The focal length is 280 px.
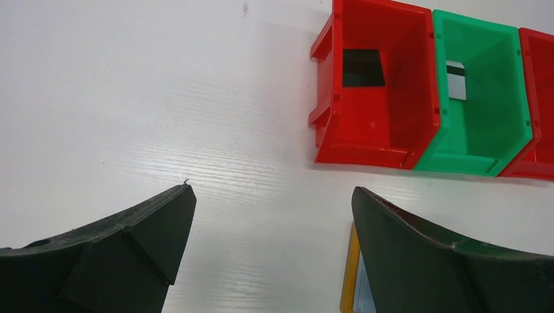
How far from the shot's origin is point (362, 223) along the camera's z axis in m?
0.130

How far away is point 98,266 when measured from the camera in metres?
0.073

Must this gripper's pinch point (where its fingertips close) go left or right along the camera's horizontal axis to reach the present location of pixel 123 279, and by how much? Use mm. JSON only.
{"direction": "left", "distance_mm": 43}

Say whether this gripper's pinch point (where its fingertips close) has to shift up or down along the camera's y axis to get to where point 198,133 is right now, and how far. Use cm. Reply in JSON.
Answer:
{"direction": "up", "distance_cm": 4.5}

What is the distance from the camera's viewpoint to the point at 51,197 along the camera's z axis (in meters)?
0.267

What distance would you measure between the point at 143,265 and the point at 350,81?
325 millimetres

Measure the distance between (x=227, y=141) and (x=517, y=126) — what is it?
1.088 feet

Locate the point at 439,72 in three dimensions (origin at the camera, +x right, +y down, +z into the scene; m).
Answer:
(0.169, -0.093, 0.298)

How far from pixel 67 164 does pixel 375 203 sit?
11.67 inches

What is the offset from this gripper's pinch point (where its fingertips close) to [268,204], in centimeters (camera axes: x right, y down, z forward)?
(-0.9, 3.2, 16.2)

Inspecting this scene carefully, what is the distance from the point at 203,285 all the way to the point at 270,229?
0.087 m

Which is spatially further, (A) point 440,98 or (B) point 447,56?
(B) point 447,56

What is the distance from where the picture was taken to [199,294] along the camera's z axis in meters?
0.281

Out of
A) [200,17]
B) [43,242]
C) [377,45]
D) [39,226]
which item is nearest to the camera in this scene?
[43,242]

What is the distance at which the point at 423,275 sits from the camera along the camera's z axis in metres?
0.074

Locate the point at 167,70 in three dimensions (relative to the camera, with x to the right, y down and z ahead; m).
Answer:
(-0.125, -0.099, 0.312)

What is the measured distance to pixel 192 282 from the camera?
281 mm

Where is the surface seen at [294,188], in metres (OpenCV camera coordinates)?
(0.015, 0.032, 0.321)

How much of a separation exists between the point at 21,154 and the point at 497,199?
558mm

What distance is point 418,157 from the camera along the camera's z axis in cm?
31.4

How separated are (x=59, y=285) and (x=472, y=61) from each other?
47.9 centimetres

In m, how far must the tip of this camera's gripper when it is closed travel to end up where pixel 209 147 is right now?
0.177

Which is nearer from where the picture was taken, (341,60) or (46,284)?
(46,284)

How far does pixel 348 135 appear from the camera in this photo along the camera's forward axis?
0.345m

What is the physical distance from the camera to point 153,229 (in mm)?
103

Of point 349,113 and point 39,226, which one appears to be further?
point 349,113

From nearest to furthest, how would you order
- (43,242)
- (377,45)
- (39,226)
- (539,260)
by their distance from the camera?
(539,260)
(43,242)
(39,226)
(377,45)
